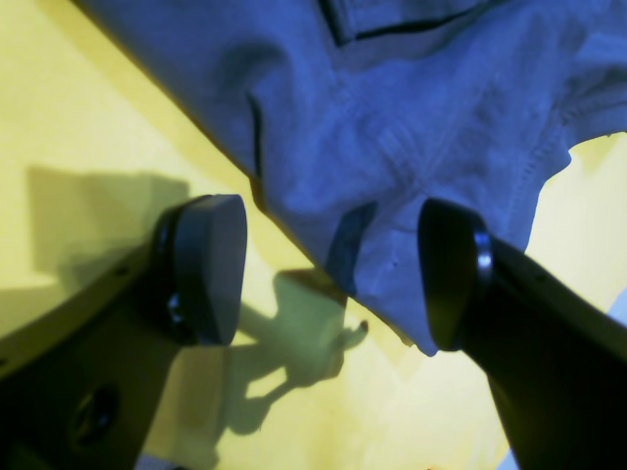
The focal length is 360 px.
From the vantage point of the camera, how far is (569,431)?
0.060 meters

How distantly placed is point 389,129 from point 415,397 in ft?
0.577

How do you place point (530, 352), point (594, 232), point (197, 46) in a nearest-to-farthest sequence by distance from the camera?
point (530, 352)
point (197, 46)
point (594, 232)

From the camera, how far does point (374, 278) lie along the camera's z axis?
0.169 meters

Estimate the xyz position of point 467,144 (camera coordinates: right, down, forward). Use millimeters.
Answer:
(72, -42, 165)

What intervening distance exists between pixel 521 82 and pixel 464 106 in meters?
0.040

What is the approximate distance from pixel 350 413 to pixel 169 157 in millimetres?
167

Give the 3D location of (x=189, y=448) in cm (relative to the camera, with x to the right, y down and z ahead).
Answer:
(-5.5, 9.6, 16.2)

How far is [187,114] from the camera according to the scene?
130 millimetres

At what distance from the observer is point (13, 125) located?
109 mm

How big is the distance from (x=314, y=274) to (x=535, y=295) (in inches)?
4.36

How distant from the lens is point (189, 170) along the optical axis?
13.6 centimetres

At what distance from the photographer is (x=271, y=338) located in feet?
0.548

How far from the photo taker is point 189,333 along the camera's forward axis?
87mm

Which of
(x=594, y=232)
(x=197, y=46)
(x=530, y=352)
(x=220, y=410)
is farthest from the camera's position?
(x=594, y=232)

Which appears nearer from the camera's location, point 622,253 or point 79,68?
point 79,68

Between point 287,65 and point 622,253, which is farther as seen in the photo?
point 622,253

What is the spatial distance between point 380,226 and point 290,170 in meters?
0.051

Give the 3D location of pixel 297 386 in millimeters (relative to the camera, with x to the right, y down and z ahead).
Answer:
(-8, 76, 182)

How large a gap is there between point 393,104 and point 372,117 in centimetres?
1.0

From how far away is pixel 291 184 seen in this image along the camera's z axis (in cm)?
13.4

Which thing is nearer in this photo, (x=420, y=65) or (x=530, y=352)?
(x=530, y=352)

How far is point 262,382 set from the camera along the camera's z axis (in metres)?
0.172
